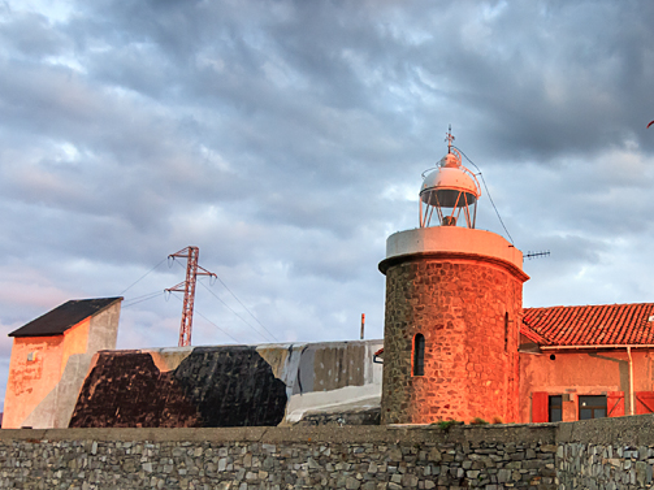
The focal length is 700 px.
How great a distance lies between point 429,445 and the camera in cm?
1346

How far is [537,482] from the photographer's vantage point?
11924 mm

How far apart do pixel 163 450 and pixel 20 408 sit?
1119 cm

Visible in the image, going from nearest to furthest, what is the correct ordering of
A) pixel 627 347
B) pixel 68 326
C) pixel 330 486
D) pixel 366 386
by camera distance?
pixel 330 486 → pixel 627 347 → pixel 366 386 → pixel 68 326

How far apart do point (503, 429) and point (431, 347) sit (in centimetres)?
419

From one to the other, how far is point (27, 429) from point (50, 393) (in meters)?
4.93

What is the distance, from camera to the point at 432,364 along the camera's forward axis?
16482mm

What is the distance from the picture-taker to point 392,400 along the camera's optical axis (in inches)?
665

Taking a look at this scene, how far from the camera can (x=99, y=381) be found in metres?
27.2

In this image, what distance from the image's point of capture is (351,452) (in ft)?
47.5

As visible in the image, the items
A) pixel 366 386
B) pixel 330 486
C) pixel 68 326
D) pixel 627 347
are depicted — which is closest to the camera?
pixel 330 486

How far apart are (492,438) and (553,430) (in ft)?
4.09

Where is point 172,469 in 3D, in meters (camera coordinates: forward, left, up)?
(18.23, 3.69, -5.68)

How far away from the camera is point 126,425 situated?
83.5 ft

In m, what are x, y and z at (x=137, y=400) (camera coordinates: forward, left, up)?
(25.70, 6.29, -5.51)

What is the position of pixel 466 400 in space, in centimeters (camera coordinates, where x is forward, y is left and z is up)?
(1636, -337, -379)

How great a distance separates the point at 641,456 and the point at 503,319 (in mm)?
10042

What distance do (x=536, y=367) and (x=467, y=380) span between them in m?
4.47

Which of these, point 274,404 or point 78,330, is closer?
point 274,404

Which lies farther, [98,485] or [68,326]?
[68,326]

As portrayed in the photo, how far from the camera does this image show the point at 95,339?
28454 mm

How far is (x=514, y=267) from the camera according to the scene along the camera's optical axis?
1784 centimetres

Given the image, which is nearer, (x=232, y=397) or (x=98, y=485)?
(x=98, y=485)
